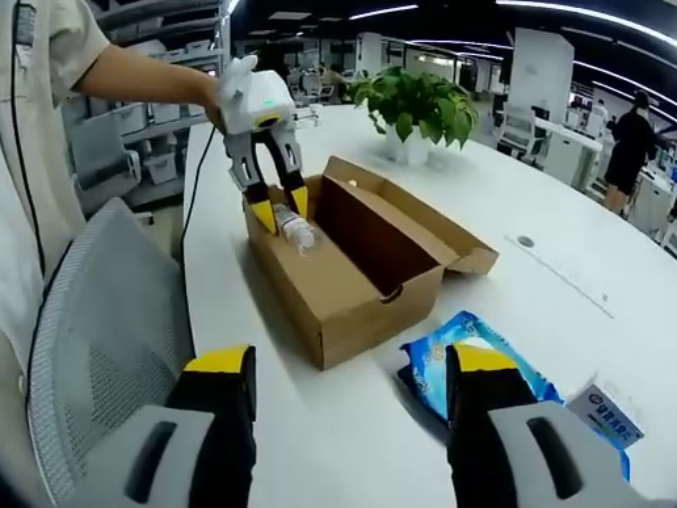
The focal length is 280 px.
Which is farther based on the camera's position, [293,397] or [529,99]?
[529,99]

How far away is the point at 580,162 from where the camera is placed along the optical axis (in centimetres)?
197.3

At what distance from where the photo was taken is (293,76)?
5.104 m

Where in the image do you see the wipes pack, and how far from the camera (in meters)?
(432, 361), 0.253 meters

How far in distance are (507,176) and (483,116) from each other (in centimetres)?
466.7

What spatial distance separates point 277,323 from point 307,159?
0.608 metres

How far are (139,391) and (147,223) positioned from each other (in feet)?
7.433

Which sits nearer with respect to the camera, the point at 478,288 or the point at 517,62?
the point at 478,288

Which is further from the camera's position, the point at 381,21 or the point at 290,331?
the point at 381,21

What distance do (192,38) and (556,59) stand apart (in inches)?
240.45

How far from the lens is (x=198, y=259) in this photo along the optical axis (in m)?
0.430

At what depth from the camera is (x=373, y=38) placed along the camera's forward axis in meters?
4.893

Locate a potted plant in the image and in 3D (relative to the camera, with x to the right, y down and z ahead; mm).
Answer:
[425,108], at (232, -386, 638)

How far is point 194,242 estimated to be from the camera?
0.467m

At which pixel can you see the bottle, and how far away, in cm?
(297, 232), 28.5 cm

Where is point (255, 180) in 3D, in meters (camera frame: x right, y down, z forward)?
(-0.096, -0.082, 0.298)

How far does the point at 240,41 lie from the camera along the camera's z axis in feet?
15.362

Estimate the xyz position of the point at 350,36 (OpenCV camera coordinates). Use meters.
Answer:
(0.239, -5.089, 5.011)

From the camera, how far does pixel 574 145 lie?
6.350 feet

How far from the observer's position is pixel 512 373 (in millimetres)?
76
